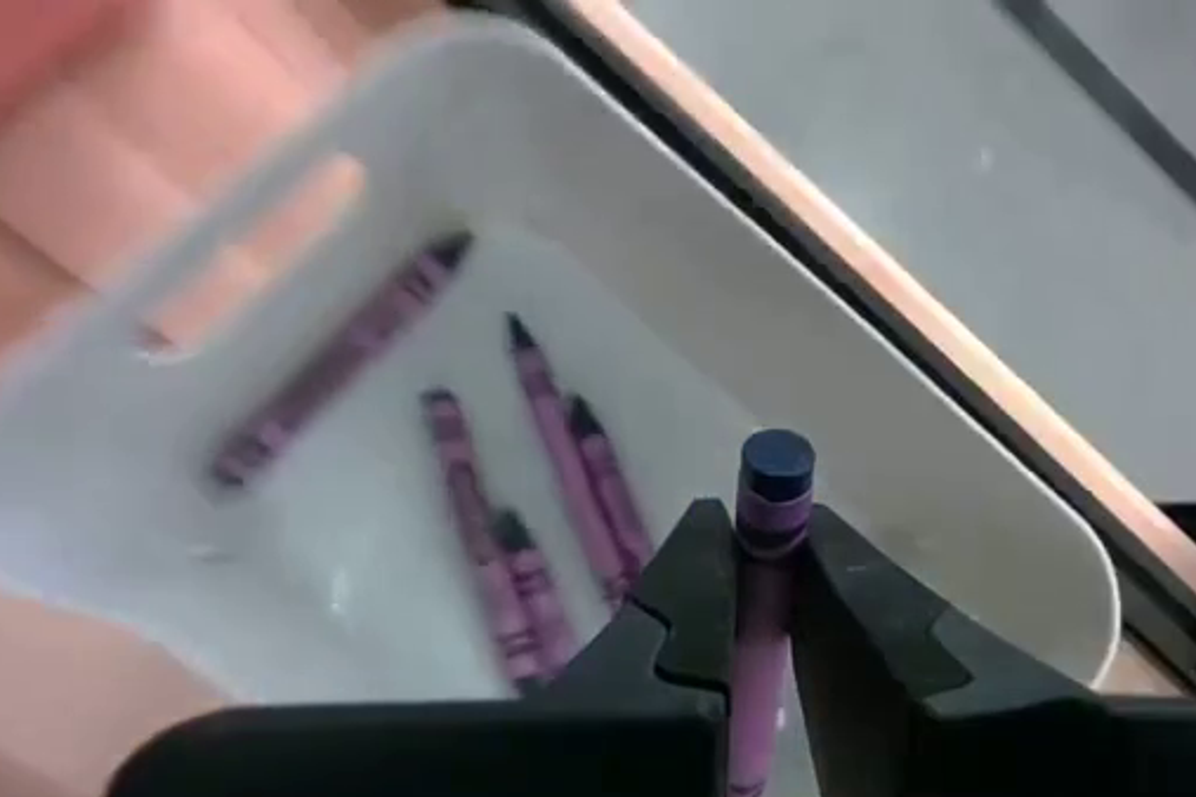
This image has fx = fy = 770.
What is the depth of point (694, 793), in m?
0.03
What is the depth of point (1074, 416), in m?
1.23
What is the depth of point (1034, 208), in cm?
129.4
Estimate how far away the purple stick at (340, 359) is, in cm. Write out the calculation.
Physical size ≈ 9.3 cm
Endpoints: (218, 480), (469, 233)
Apparent size = √((469 - 218)² + (480 - 233)²) = 352 px
Distance from the camera = focal length × physical size / apparent size = 770 × 9.3 / 352 = 20.3 cm
